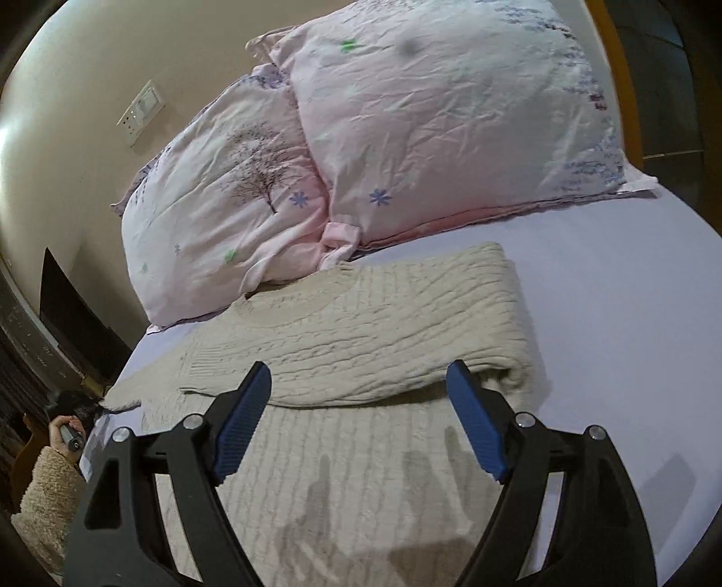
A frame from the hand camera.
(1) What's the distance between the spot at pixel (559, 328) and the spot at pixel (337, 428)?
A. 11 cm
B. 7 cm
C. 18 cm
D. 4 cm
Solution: C
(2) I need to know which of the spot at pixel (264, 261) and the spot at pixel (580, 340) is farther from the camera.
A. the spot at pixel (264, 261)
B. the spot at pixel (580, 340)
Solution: A
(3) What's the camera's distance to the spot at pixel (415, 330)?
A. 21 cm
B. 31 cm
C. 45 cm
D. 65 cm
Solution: A
